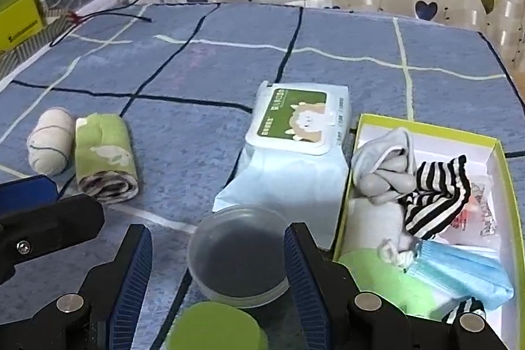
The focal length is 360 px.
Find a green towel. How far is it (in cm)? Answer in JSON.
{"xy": [106, 174], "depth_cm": 31.0}
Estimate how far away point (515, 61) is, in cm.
54.1
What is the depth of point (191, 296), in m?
0.25
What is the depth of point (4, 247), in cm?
10.1
